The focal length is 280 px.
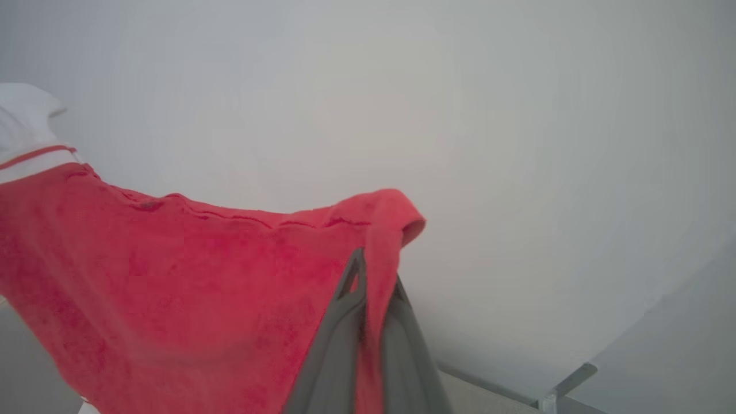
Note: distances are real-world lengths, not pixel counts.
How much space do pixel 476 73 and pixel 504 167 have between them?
113 millimetres

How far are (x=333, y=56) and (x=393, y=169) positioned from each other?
0.164m

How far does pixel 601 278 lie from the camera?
0.372m

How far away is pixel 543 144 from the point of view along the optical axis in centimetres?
31.3

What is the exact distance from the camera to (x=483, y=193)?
1.239ft

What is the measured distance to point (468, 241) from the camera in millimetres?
432

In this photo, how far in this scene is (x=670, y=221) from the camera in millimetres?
299

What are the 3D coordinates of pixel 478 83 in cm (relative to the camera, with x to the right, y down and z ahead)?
(11.9, -15.6, 30.6)

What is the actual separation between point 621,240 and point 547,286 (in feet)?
0.385

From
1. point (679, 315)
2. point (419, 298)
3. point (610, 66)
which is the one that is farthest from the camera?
point (419, 298)

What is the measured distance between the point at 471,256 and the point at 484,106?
22.4cm

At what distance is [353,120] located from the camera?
395mm

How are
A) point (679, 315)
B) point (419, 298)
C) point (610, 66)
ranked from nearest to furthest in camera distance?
1. point (610, 66)
2. point (679, 315)
3. point (419, 298)

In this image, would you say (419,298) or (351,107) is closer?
(351,107)

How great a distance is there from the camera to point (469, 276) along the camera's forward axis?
1.547 feet

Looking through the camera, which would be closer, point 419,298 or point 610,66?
point 610,66

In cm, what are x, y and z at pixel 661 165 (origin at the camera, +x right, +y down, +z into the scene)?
(29.5, -6.3, 27.5)

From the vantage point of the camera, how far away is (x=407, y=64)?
1.069 ft

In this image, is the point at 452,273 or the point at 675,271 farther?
the point at 452,273

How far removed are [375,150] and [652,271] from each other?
38.3 centimetres

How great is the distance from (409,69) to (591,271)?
351 mm

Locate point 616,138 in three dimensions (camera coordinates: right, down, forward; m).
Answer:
(0.251, -0.090, 0.280)

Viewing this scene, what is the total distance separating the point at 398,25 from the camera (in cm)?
31.6
